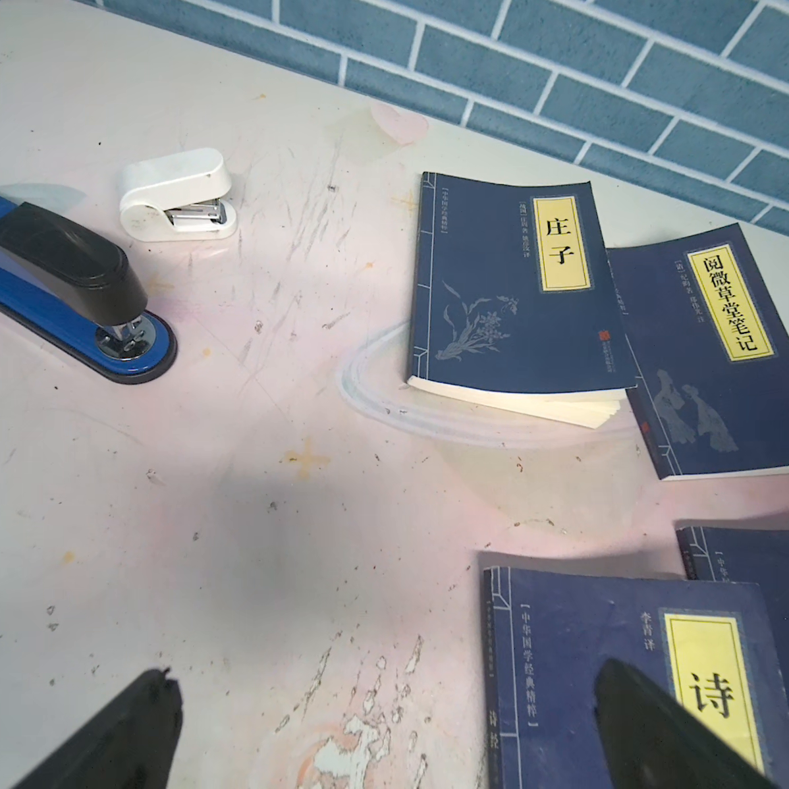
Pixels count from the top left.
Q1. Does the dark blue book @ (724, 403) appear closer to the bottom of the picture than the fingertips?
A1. Nope.

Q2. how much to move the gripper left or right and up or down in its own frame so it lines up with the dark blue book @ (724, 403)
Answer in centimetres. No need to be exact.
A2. 23 cm to the right and 4 cm down.

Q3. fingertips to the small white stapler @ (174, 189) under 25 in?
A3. Yep.

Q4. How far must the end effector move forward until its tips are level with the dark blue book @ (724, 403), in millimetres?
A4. 215 mm.

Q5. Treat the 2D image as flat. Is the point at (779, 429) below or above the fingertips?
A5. Above.

